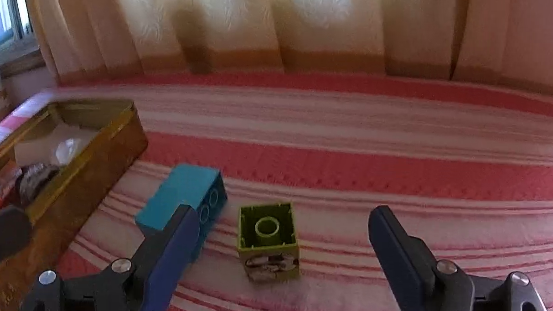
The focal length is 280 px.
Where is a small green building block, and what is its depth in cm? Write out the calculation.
Location: (267, 237)
Endpoints: (237, 245), (297, 240)
Apparent span = √((297 - 237)² + (245 - 240)²) = 60 px
Real span ≈ 3.1 cm
Distance = focal length × real span / apparent span = 280 × 3.1 / 60 = 14.5 cm
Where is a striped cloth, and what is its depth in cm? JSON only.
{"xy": [498, 178], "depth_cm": 20.4}
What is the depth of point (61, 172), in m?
0.172
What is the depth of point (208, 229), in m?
0.187
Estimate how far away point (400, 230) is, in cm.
8.8
